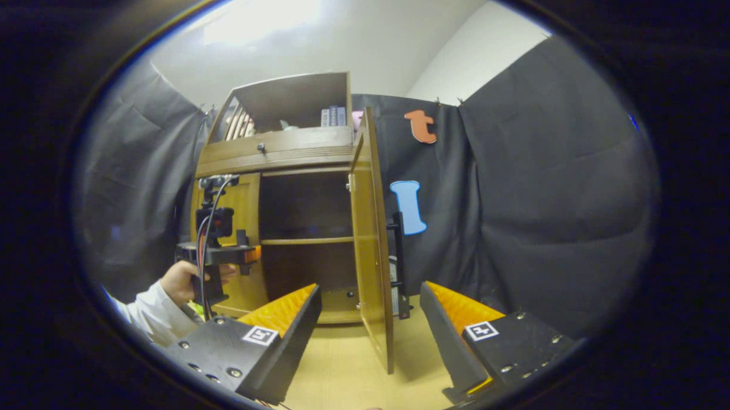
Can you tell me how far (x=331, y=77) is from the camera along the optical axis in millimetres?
654

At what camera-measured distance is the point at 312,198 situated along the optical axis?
753 mm

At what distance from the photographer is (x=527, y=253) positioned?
603 millimetres

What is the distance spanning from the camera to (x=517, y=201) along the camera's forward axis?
68.2 cm

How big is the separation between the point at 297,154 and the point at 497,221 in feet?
3.10

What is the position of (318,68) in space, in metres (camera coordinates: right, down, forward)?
(-0.537, -1.766, 1.588)

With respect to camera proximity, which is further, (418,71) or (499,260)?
(418,71)

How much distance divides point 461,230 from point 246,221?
93.6 cm

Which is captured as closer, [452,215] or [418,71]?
[452,215]

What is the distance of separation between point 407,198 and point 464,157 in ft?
1.45

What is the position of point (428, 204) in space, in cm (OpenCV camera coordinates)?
(32.0, -0.2, 92.5)

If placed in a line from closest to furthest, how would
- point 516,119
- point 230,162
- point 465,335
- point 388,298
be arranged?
point 465,335 → point 388,298 → point 230,162 → point 516,119

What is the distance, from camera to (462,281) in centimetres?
85.6

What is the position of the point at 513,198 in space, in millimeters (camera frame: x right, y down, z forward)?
(702, -36, 705)

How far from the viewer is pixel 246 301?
0.41 metres

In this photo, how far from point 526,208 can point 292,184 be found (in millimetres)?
971

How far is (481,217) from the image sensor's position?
90.3 centimetres

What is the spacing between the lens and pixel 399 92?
2106 millimetres

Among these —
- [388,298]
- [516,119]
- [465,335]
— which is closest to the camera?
[465,335]

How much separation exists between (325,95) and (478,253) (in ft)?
4.01

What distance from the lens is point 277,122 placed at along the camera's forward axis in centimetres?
89.6

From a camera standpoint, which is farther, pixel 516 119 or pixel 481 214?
pixel 481 214

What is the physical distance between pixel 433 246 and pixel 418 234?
0.326 feet
